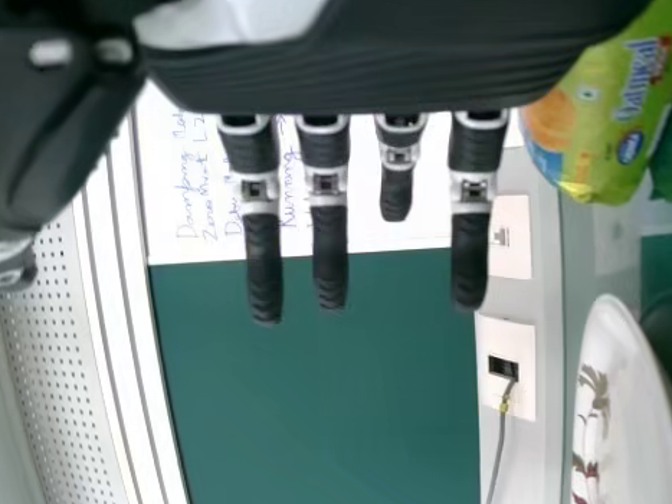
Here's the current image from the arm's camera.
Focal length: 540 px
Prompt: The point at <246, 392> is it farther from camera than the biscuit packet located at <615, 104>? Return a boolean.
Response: True

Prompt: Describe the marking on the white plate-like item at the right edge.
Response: A brown and reddish leafy print

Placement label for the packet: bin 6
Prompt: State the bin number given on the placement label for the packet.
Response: The packet should go in bin 6.

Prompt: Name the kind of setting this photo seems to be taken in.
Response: An indoor office or lab

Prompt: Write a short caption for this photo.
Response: Robot hand above a cluttered workspace

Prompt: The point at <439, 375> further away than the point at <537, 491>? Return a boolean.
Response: True

